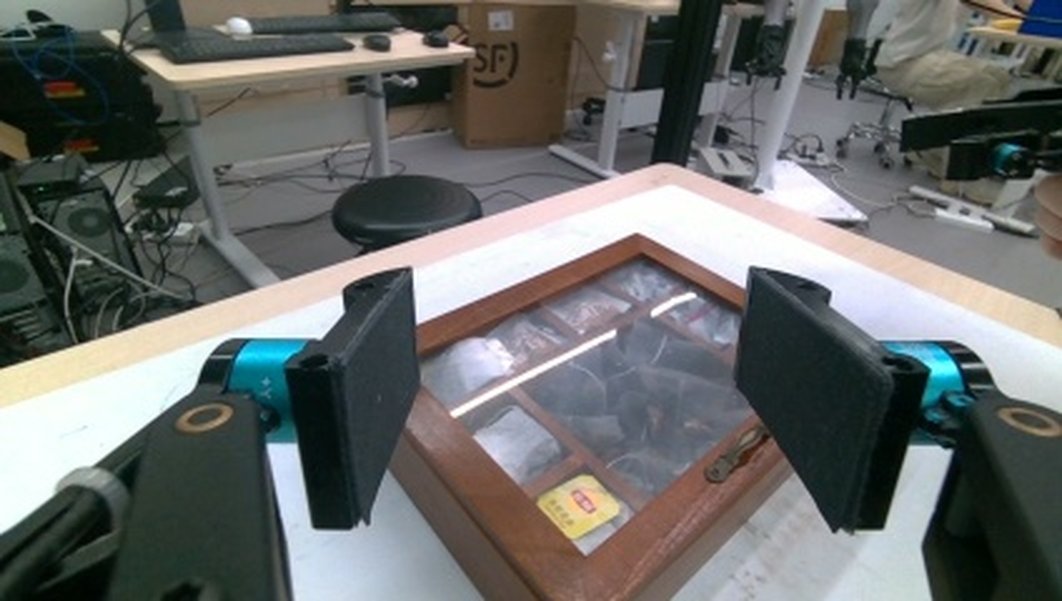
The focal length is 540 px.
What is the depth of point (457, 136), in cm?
280.7
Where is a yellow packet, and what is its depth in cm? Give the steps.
Location: (579, 507)
Endpoints: (566, 483), (592, 528)
Size in the image = √((592 - 566)² + (528 - 483)²) = 52 px
Real size ≈ 2.5 cm
Depth = focal length × real size / size in the image = 540 × 2.5 / 52 = 26.0 cm
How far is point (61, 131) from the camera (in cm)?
210.9
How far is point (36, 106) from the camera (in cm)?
202.8
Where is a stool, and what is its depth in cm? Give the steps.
Location: (399, 206)
Endpoints: (334, 226), (464, 189)
Size in the image = √((464 - 334)² + (226 - 189)²) = 135 px
Real size ≈ 29.5 cm
Depth = focal length × real size / size in the image = 540 × 29.5 / 135 = 118.0 cm
